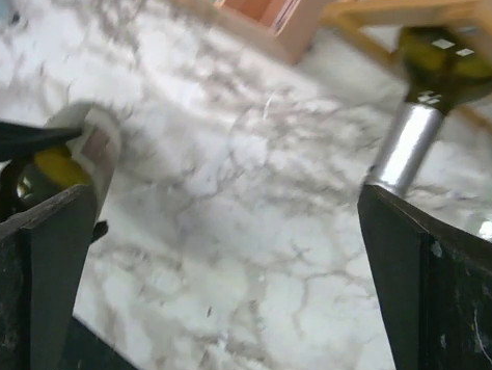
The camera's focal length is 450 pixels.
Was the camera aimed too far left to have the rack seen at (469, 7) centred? yes
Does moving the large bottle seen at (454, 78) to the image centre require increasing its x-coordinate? no
